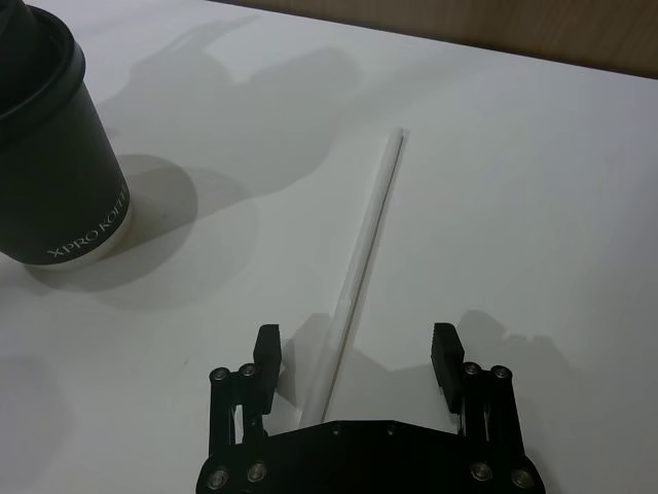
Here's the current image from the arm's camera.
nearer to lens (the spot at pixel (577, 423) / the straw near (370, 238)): spot at pixel (577, 423)
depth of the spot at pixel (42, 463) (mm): 160
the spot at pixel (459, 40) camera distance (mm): 328
